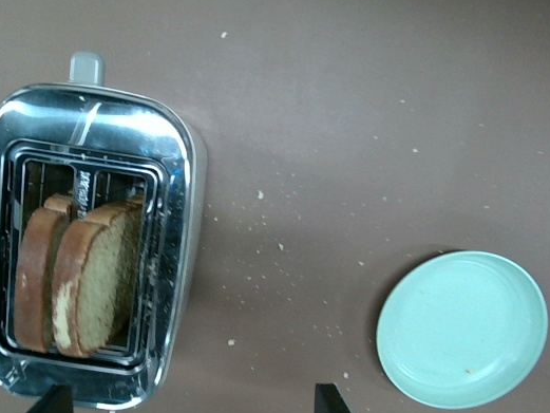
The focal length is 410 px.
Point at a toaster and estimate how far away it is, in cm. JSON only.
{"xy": [87, 141], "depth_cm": 28.4}
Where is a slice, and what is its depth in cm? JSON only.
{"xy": [96, 259], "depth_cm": 27.3}
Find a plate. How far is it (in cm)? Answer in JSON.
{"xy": [462, 327], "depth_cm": 49.5}
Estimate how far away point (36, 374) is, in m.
0.320
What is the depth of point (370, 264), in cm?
48.7
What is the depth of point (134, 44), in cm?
44.3
